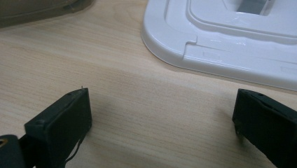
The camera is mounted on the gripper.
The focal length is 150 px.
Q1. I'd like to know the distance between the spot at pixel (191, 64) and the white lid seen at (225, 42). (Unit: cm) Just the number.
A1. 3.5

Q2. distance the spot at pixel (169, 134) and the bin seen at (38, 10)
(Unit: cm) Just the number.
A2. 15.4

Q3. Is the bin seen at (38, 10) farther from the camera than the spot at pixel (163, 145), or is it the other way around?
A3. bin seen at (38, 10)

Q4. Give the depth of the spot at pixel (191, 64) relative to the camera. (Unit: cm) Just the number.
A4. 10.9

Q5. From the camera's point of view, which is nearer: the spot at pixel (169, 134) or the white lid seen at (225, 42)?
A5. spot at pixel (169, 134)

